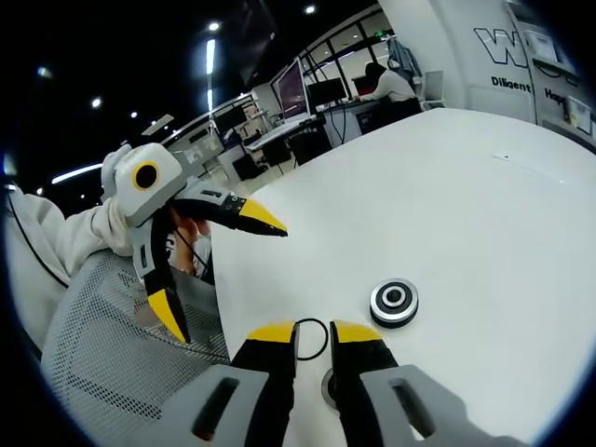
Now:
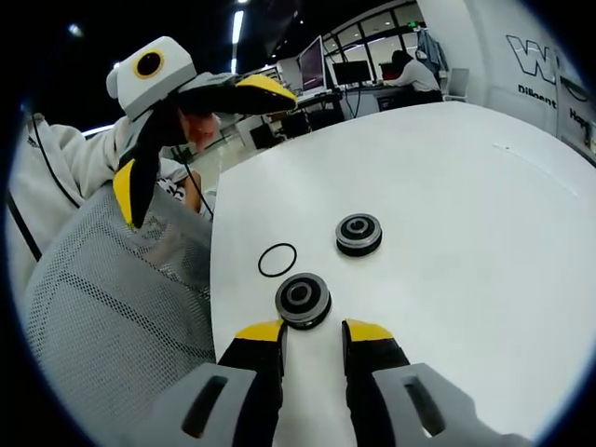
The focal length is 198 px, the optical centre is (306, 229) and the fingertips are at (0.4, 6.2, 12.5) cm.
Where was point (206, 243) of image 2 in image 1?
[211, 309]
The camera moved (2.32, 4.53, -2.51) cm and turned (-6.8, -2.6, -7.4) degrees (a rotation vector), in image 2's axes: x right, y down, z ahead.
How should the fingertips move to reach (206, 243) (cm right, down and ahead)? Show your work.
In image 1: (211, 309)
Lens distortion: too large to triangulate
Estimated depth ≈ 29.7 cm
Right of the camera ≈ -16.7 cm
Down from the camera ≈ 2.4 cm
From the fingertips = (right, down, depth) − fingertips = (-16.7, 2.4, 29.7) − (0.4, 6.2, 12.5) = (-17.1, -3.8, 17.2) cm
Would the fingertips close on that exact spot? no
